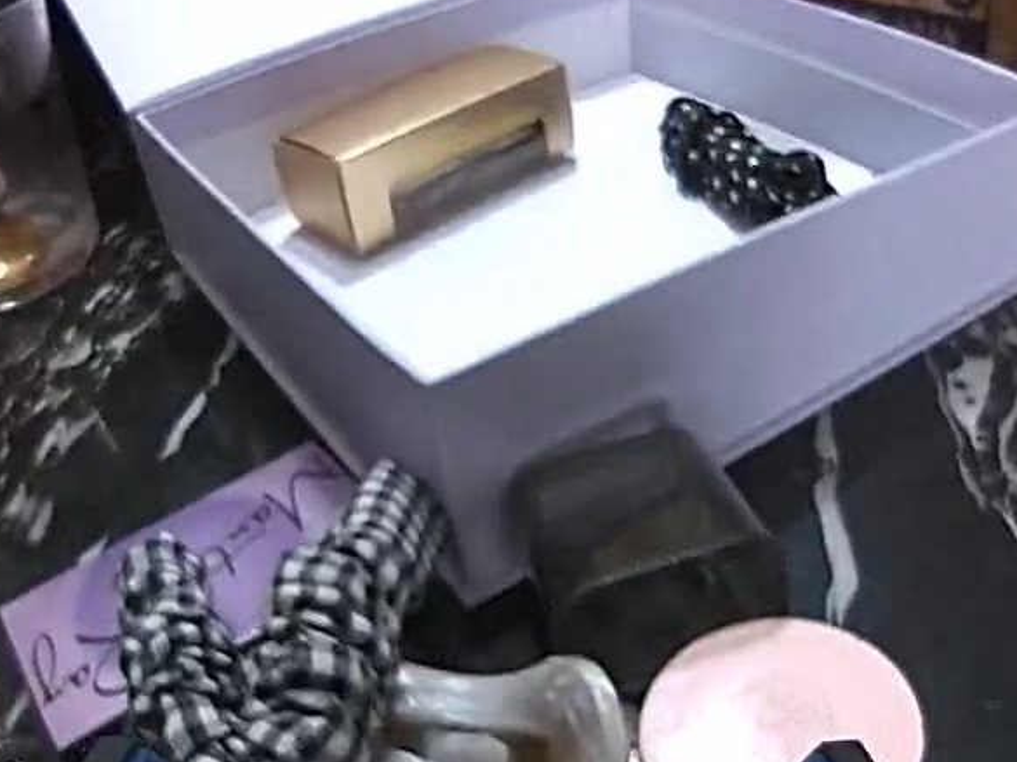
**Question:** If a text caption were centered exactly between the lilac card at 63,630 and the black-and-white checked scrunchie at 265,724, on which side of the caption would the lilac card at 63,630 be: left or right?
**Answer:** left

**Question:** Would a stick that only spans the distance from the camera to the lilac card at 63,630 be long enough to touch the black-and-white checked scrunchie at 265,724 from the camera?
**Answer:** yes

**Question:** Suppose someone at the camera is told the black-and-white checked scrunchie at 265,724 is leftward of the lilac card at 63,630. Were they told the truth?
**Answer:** no

